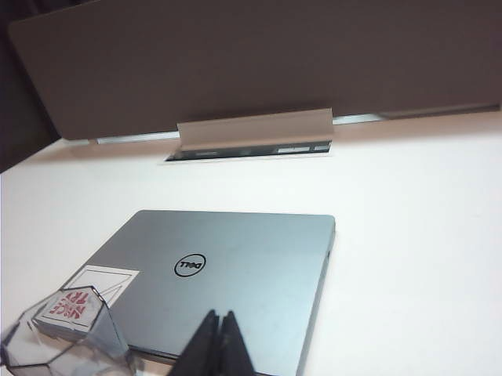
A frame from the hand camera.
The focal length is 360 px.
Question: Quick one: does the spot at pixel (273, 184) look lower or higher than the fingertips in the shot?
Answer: higher

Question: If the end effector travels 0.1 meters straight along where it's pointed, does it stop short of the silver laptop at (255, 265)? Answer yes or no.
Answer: yes

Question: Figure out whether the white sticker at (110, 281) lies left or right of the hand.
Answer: left

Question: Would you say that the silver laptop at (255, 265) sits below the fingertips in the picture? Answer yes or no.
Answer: no

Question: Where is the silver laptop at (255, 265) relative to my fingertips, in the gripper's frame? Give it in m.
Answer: 0.003 meters to the right, 0.214 meters down and 0.244 meters forward

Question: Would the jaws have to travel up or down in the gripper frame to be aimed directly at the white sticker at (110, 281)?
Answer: down

